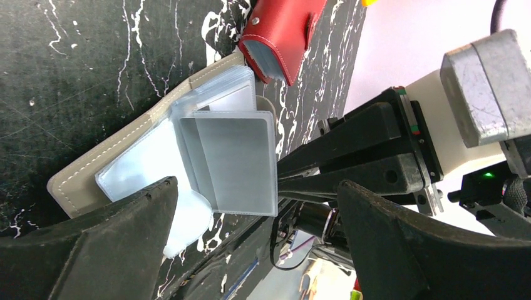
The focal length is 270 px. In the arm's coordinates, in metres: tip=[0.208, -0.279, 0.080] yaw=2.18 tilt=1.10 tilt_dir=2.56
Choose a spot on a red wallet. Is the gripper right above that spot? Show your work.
Red wallet: at (273, 45)
Going straight down, the gripper lands at: (179, 158)
Error right in the image ~ 0.090 m
Error up in the image ~ 0.057 m
Image right, in the arm's axes = (cos(yaw), sin(yaw)) = (cos(2.18), sin(2.18)) = (-0.572, 0.820)
Image up, in the arm's axes = (-sin(yaw), cos(yaw)) = (-0.820, -0.572)
Move = error right * image right + error up * image up = 0.090 * (-0.572, 0.820) + 0.057 * (-0.820, -0.572) = (-0.098, 0.041) m
Goal = tip + move = (0.208, -0.279) + (-0.098, 0.041) = (0.110, -0.238) m
Length of the move = sqrt((-0.098)**2 + 0.041**2) = 0.106 m
Lined up (within 0.02 m)? 0.106 >= 0.02, so no
